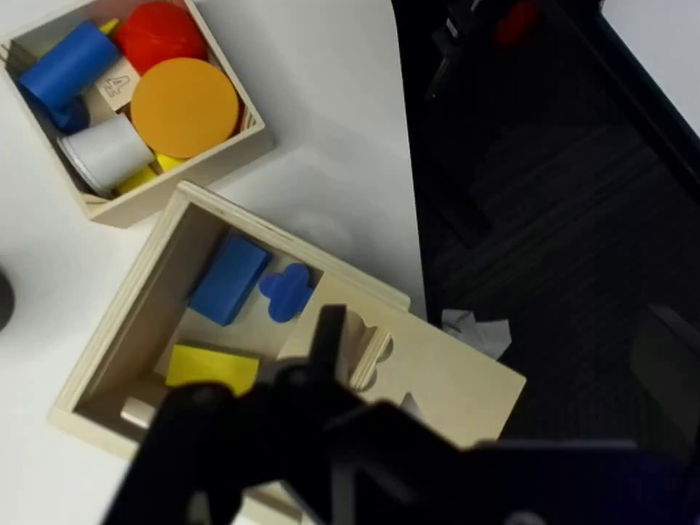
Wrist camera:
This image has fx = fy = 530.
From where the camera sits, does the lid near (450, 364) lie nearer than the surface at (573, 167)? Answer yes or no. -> yes
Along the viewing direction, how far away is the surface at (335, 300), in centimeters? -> Looks like 29.9 cm.
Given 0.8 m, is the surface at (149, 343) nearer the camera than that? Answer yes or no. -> yes
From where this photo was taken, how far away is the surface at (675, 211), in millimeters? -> Around 1194 mm.
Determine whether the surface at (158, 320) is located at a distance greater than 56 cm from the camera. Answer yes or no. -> no
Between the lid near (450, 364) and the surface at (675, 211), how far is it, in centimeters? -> Around 114.6 cm.
